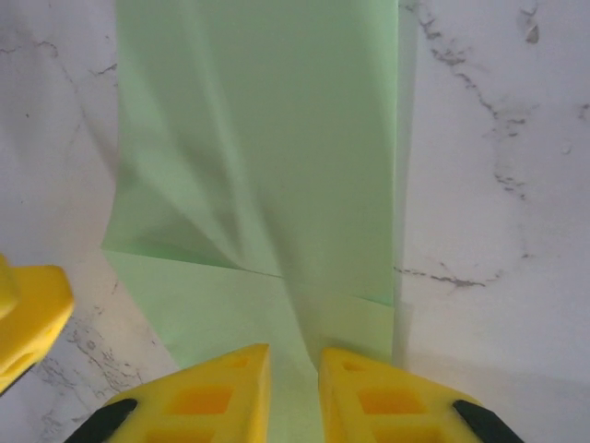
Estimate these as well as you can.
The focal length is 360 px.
alignment offset from the gripper axis to the creased green sheet at [251, 226] = Left 0.013 m, up 0.028 m.
forward reach from the fingertips to the creased green sheet at [251, 226] = 0.023 m.
